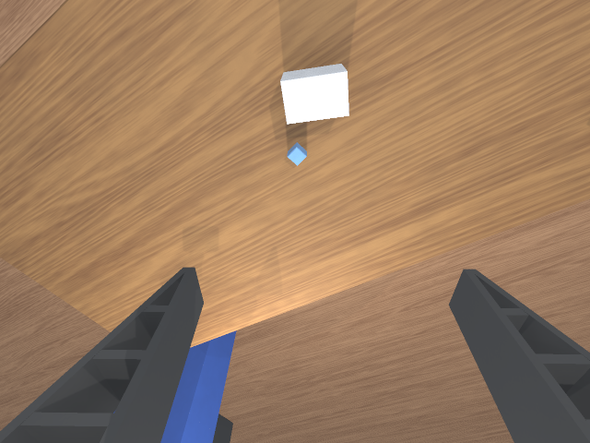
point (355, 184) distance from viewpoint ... 42.1 cm
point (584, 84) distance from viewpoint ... 34.3 cm
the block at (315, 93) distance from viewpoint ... 30.2 cm
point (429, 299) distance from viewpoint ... 161.3 cm
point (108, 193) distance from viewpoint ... 44.0 cm
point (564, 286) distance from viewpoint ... 153.4 cm
